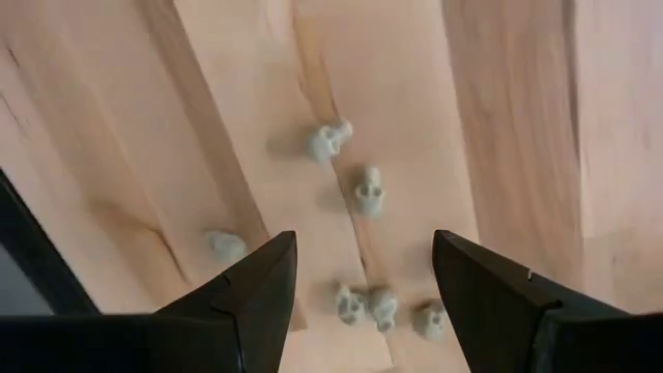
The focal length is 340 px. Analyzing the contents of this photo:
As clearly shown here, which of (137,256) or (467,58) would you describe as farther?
(137,256)

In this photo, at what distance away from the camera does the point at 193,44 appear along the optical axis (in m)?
0.116

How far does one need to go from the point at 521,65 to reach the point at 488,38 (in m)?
0.016

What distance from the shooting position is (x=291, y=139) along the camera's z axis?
128 millimetres

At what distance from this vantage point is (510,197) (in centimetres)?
13.6

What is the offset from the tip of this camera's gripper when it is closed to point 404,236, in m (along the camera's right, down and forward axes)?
(0.018, 0.003, 0.033)

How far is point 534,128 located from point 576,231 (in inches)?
2.04

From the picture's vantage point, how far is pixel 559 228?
0.141 metres

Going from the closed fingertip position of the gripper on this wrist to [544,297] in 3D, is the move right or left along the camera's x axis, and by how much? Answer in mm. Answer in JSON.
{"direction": "right", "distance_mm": 28}

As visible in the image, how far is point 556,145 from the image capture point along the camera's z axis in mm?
128

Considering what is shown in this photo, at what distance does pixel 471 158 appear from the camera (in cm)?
13.0

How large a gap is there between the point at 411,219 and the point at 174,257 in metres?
0.105

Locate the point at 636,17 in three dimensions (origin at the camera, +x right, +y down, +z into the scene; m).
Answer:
(0.101, -0.057, 0.113)

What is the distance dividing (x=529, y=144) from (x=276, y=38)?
4.03 inches

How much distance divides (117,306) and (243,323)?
133mm

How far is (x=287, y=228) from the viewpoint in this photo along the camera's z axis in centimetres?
14.1

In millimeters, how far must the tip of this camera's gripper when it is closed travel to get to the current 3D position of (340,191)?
32

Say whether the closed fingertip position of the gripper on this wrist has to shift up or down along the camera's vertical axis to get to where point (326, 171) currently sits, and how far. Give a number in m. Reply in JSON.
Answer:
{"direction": "up", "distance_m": 0.024}

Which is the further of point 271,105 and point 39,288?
point 39,288

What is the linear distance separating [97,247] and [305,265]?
0.091m

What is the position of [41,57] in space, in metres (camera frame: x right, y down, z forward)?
(-0.105, -0.046, 0.118)

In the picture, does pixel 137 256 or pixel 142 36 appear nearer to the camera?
pixel 142 36

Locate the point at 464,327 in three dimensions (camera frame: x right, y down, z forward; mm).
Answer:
(32, 36, 85)

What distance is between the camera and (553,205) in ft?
0.450

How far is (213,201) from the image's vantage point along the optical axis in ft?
0.449
